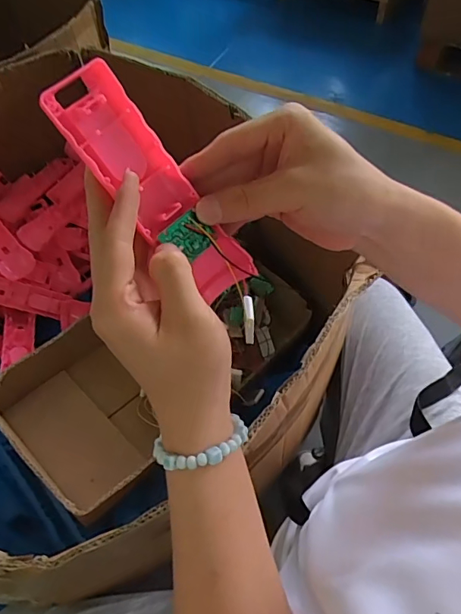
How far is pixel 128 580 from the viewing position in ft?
1.792

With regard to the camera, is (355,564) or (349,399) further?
(349,399)

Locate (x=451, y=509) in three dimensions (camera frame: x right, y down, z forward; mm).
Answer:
(108, 99, 229)

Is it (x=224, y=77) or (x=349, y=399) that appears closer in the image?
(x=349, y=399)

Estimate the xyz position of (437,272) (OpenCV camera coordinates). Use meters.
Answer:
(0.137, -0.023, 0.310)

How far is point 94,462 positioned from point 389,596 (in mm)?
474

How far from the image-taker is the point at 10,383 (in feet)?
1.986

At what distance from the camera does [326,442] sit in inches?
38.56

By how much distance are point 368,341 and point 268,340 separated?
14.4cm

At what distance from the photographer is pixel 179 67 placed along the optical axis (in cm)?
247.0

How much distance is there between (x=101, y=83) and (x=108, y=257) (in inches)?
3.99

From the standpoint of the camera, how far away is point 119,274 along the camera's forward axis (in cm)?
23.9

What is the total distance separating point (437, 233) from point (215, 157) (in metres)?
0.147

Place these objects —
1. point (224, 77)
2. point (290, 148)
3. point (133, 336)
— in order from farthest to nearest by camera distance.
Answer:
point (224, 77) > point (290, 148) > point (133, 336)

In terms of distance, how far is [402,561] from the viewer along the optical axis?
224mm

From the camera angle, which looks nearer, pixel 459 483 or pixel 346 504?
pixel 459 483

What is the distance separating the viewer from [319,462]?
98.5 cm

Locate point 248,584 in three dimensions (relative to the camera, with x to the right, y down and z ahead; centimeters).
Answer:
(1.0, 16.0, 26.9)

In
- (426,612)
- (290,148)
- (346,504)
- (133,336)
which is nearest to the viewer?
(426,612)

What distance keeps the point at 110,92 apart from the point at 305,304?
0.493 m

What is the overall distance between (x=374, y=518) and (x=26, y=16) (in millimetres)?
1438

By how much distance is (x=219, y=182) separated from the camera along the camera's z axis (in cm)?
29.9

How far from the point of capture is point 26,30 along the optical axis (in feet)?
4.175
